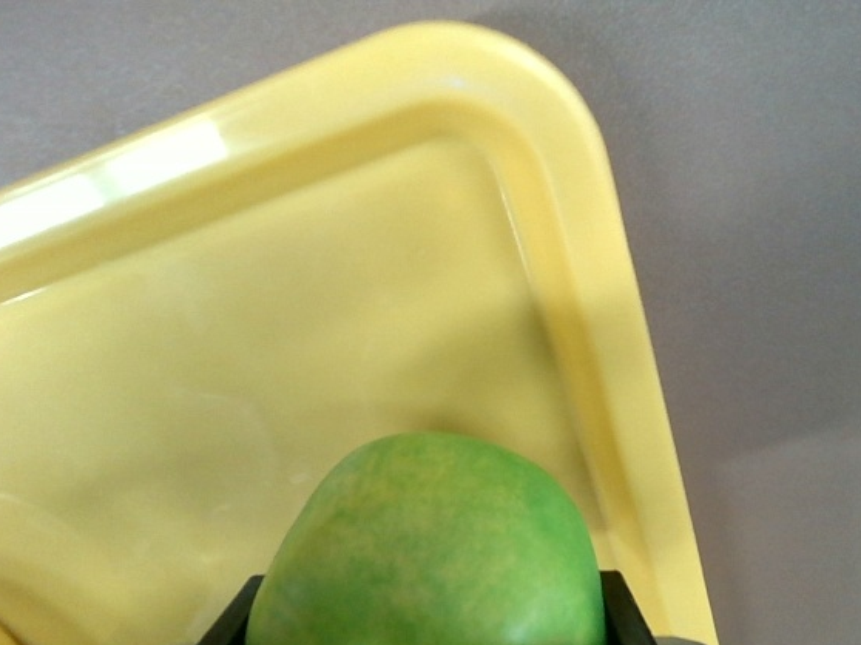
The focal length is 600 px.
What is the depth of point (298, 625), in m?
0.106
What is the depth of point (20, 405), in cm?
18.7
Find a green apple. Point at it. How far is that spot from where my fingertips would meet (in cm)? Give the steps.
Where the fingertips would meet: pixel (436, 590), depth ≈ 16.4 cm
Green apple: pixel (429, 602), depth ≈ 10.3 cm
Ahead = object depth − fingertip depth = 10.3 − 16.4 = -6.1 cm
Right of the fingertips ≈ 0.3 cm
Down from the fingertips ≈ -2.0 cm
Distance = √(ahead² + right² + down²) = √((-6.1)² + 0.3² + (-2.0)²) = 6.4 cm
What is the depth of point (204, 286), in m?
0.166
